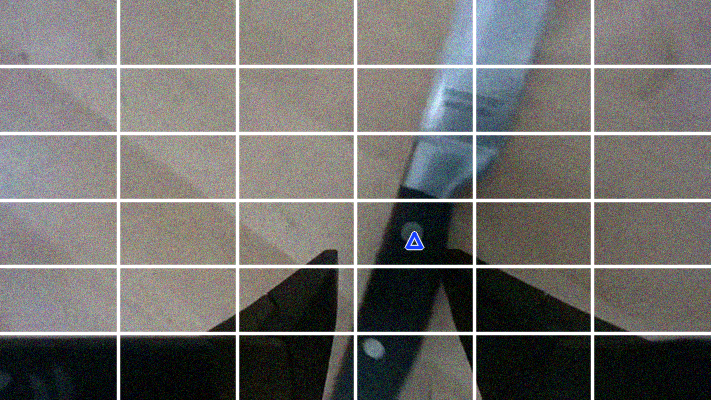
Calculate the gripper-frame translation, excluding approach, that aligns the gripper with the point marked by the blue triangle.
right by 0.4cm, up by 1.4cm

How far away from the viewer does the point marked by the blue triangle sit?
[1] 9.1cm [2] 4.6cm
1

